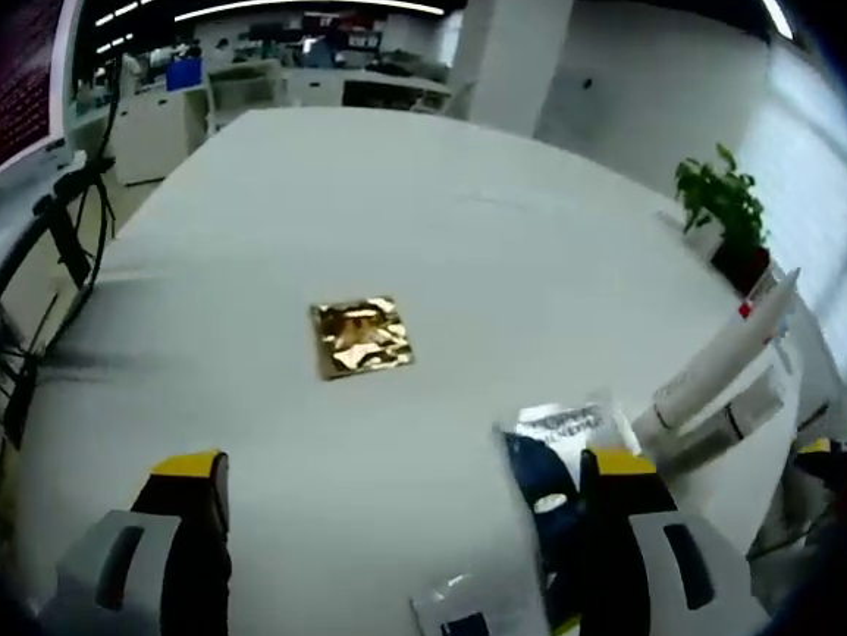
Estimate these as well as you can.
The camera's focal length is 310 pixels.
For the tube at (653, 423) to end up at the gold sachet, does it shift right or left?
left
Is the gold sachet narrower than a width of 0.11 m?
yes
